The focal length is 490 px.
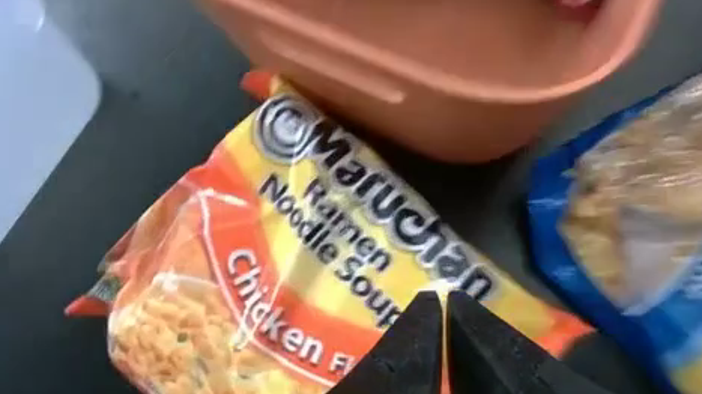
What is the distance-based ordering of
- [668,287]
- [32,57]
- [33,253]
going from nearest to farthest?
[668,287]
[32,57]
[33,253]

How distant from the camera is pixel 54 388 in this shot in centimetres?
18.4

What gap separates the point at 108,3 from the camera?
23.1 cm

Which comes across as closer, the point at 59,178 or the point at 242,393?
the point at 242,393

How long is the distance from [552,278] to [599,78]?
0.084 metres

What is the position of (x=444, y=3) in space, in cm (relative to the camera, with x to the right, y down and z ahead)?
(4.0, -8.1, 20.7)

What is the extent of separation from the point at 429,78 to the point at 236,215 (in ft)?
0.273

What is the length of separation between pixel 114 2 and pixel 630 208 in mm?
230

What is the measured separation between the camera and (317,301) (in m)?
0.155

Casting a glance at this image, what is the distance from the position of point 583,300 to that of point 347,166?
0.095 meters

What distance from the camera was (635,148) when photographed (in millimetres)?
159

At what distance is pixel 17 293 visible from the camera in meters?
0.196

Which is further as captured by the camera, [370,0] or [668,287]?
[370,0]

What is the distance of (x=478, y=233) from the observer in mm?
181

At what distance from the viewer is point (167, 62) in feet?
0.718

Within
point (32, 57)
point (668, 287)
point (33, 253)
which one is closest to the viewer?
point (668, 287)

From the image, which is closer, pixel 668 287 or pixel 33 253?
pixel 668 287

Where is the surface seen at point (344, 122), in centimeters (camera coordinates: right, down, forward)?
(-0.2, -2.9, 19.7)

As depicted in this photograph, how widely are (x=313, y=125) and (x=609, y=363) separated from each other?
0.133 meters

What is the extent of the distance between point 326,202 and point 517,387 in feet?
0.354

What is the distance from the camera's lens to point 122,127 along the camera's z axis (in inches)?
8.35

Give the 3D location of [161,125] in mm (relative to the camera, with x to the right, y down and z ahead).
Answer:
(-77, -29, 210)

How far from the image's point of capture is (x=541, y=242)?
167mm
